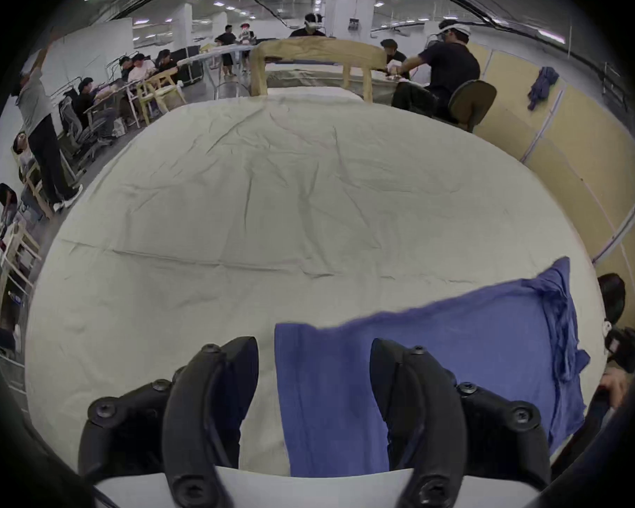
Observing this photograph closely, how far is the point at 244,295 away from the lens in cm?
17.3

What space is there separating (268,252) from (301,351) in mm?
102

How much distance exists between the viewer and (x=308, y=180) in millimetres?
268

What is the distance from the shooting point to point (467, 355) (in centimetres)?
15.0

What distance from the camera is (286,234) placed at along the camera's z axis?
0.214 meters

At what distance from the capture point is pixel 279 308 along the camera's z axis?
6.69 inches

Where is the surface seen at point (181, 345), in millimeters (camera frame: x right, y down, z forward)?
(-122, 83, 139)

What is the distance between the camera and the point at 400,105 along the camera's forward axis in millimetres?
1242

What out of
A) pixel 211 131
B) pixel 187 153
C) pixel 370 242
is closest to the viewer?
pixel 370 242

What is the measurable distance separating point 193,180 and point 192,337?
0.234 meters

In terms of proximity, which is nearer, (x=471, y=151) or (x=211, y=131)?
(x=211, y=131)

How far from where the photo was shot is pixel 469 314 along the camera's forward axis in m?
0.175

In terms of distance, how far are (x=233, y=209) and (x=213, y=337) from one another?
0.152m

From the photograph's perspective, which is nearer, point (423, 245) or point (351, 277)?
point (351, 277)

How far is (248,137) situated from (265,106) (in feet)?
0.766

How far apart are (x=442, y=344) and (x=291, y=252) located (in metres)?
0.179

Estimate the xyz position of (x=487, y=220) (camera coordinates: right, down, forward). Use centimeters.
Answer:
(30.7, -5.8, 26.9)

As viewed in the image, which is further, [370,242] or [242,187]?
[242,187]

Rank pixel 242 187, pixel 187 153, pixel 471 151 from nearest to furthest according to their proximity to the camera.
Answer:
1. pixel 242 187
2. pixel 187 153
3. pixel 471 151

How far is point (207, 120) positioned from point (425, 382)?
2.065ft

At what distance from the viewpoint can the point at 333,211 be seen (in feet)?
0.783

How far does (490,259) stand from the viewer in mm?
222

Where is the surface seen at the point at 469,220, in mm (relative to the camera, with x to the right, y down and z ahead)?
(247, -53, 261)
